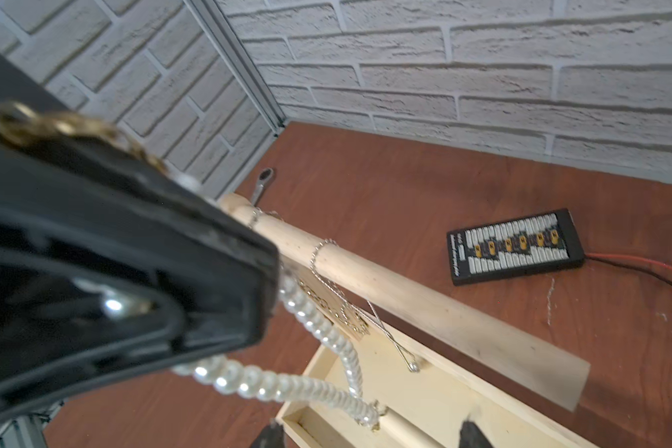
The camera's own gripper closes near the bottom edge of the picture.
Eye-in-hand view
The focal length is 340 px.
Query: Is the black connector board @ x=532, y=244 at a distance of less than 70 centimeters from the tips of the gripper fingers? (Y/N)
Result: Y.
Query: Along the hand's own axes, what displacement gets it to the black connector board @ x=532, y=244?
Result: Right by 18.5 centimeters, down by 7.8 centimeters, forward by 29.2 centimeters.
